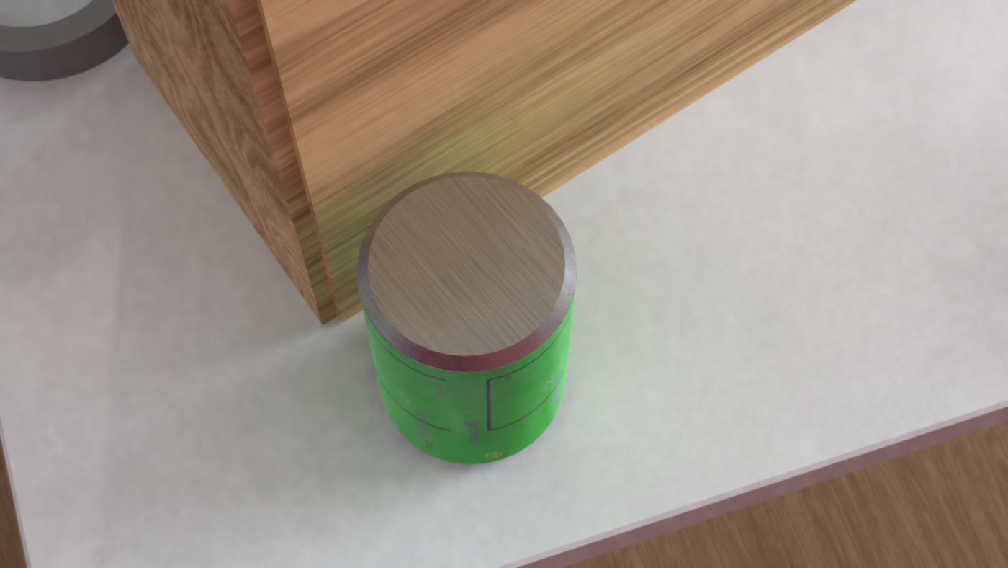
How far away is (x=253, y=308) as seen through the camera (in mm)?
615

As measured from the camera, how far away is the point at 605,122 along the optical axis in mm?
613

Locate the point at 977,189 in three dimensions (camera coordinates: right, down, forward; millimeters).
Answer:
(201, -40, 637)

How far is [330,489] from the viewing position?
1.916 ft

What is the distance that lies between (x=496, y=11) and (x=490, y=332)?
0.342 feet

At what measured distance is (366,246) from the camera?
506 millimetres

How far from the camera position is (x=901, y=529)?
54.09 inches

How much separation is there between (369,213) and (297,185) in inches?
1.86

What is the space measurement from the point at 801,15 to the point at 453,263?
0.234 m

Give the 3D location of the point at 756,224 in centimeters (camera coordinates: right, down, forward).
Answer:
(10.6, -2.5, 63.1)

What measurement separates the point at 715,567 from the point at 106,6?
884 millimetres

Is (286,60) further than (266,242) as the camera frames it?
No

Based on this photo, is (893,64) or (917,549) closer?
(893,64)

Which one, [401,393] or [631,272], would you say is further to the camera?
[631,272]

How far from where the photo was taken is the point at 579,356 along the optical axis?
0.606 m

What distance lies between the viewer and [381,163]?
20.56 inches

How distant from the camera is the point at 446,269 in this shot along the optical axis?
0.501 metres

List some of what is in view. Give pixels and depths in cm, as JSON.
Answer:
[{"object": "can", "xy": [469, 313], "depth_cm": 49.5}]
